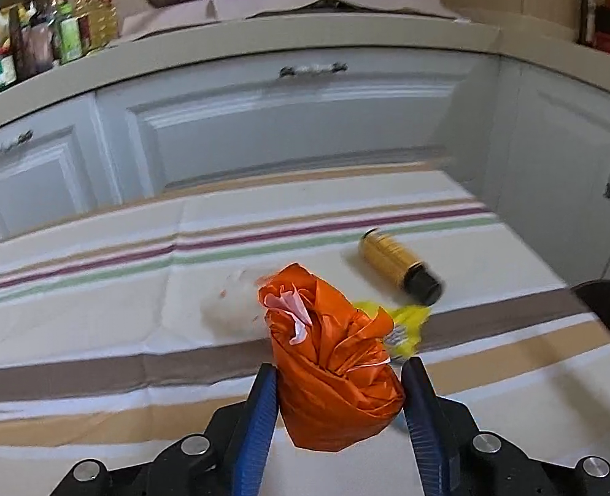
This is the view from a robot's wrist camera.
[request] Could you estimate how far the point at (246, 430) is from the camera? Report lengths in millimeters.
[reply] The point at (246, 430) sits about 84 millimeters away.
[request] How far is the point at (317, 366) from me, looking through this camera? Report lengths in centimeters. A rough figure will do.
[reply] About 11 centimeters from the camera.
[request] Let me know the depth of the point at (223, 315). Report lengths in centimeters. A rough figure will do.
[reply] Depth: 24 centimeters.
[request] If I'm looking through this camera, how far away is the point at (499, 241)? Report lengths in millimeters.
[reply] I'd estimate 291 millimeters.
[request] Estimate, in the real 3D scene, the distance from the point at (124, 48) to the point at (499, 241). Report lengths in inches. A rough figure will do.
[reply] Roughly 24 inches in a straight line.
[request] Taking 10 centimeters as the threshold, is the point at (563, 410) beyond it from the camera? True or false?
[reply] true
